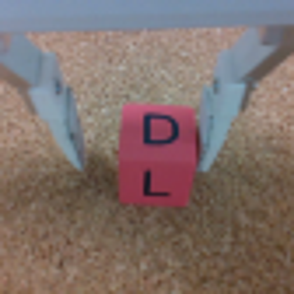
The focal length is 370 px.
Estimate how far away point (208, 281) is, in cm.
15.7
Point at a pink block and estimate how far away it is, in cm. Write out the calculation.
Pixel: (159, 145)
Endpoints: (159, 106), (159, 204)
Size in the image = 204 − 106 = 98 px
Real size ≈ 4.6 cm
Distance = focal length × real size / size in the image = 370 × 4.6 / 98 = 17.4 cm
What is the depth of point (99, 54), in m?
0.255
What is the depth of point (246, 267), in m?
0.162
